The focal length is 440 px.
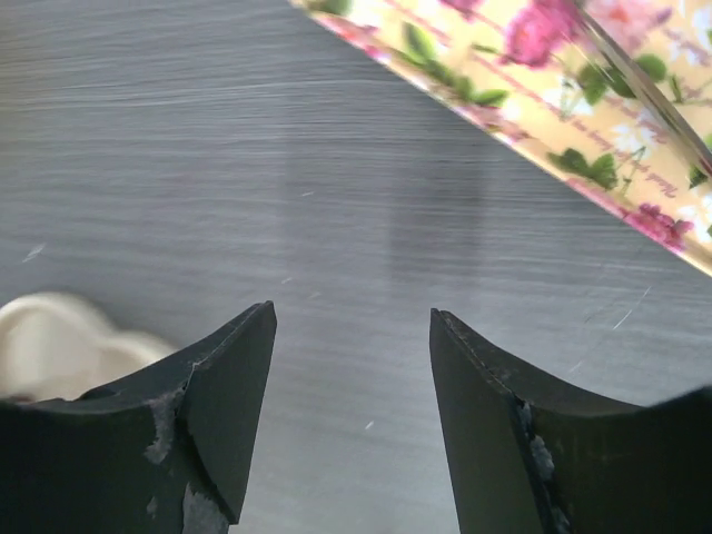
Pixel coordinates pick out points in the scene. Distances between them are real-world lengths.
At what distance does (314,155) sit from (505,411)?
0.22m

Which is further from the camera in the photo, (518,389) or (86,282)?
(86,282)

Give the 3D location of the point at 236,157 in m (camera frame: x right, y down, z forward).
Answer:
(-0.079, -0.071, 0.284)

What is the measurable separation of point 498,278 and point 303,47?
0.18 metres

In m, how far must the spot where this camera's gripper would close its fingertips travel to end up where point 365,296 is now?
0.12

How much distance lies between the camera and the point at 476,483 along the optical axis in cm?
9.2

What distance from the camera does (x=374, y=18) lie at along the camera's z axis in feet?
0.79

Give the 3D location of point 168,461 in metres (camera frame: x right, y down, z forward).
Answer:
(-0.031, 0.032, 0.070)

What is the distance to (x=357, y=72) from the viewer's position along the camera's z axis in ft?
0.82

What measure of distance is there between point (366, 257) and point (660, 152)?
0.520ft

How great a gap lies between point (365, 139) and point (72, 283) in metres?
0.27

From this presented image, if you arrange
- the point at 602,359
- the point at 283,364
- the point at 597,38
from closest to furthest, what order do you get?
the point at 597,38 < the point at 602,359 < the point at 283,364

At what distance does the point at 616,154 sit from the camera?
0.21 metres

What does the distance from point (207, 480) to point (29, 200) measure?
36.7 cm

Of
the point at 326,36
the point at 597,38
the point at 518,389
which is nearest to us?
the point at 518,389

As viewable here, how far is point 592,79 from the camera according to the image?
210mm

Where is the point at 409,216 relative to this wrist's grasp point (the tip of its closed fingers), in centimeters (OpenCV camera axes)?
(3.3, -4.7, 10.3)

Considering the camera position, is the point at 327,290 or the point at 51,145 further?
the point at 51,145

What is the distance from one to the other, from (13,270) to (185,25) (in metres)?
0.26

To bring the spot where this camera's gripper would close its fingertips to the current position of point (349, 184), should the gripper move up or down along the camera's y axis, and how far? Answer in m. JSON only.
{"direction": "up", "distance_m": 0.067}

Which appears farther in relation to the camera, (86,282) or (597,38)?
(86,282)

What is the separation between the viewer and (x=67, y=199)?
33.7cm

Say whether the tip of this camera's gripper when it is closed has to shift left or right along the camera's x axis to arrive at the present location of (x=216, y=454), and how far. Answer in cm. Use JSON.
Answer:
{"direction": "left", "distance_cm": 2.8}

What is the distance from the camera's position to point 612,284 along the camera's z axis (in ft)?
0.73

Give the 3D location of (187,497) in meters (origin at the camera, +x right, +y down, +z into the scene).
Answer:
(-0.031, 0.042, 0.078)

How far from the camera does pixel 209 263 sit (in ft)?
0.99

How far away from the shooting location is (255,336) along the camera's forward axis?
12.7cm
